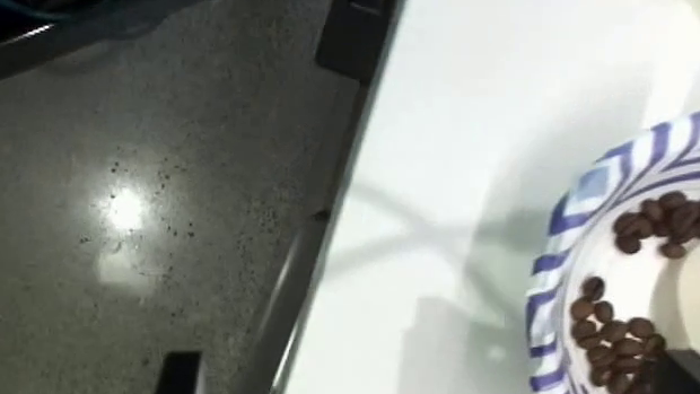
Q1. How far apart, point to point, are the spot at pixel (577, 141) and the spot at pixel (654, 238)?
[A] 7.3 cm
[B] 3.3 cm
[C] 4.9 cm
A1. [C] 4.9 cm

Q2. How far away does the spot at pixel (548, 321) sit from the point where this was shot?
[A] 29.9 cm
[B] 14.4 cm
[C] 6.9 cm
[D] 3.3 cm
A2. [A] 29.9 cm

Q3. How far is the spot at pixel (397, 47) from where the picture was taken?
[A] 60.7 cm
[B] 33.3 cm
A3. [B] 33.3 cm

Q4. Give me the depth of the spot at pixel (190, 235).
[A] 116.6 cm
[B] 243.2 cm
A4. [A] 116.6 cm

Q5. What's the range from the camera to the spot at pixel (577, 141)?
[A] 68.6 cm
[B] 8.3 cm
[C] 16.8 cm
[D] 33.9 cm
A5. [D] 33.9 cm

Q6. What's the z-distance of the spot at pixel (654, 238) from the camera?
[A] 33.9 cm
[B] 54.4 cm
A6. [A] 33.9 cm

